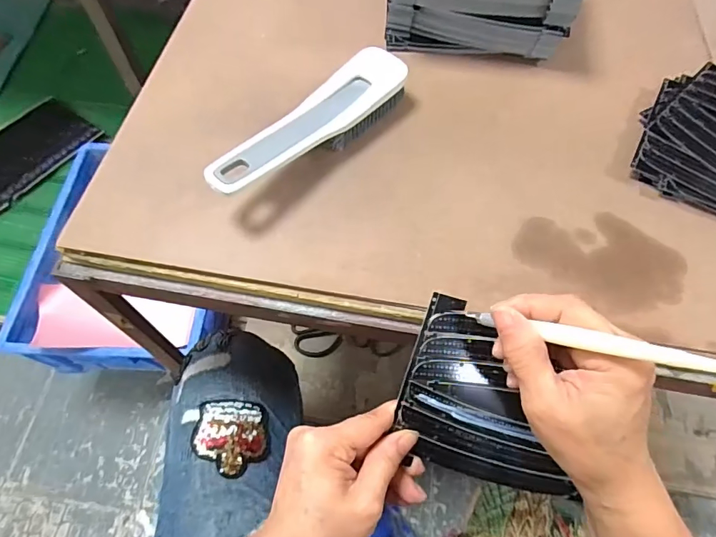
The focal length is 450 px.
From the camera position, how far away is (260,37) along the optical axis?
0.436 meters

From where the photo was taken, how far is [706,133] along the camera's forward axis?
0.385 m

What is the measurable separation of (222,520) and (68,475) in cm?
77.0

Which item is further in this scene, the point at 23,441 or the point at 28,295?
the point at 23,441

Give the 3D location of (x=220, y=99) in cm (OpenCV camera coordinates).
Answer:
(-12.0, -14.7, 39.4)

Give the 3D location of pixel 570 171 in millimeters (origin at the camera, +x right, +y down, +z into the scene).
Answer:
(176, -81, 374)

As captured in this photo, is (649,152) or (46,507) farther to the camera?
(46,507)

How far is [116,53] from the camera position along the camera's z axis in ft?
2.944

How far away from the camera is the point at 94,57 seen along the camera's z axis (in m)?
1.436

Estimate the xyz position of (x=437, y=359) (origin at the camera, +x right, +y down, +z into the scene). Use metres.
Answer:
(0.052, 0.060, 0.296)

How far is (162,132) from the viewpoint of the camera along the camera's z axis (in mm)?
365

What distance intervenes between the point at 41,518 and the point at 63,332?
422mm

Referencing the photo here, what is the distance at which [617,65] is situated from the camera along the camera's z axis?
0.435 meters

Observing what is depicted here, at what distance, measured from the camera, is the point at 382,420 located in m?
0.289

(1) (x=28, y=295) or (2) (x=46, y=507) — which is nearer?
(1) (x=28, y=295)

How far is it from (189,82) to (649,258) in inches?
15.73

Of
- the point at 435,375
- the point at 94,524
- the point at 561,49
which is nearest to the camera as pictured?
the point at 435,375

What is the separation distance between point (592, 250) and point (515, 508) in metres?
0.303

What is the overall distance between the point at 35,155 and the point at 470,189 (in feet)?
4.551

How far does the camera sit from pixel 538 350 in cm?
23.8

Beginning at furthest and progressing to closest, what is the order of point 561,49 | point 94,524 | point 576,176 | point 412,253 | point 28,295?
point 94,524
point 28,295
point 561,49
point 576,176
point 412,253

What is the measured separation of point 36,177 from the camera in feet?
3.857

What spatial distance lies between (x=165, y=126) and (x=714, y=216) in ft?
1.456
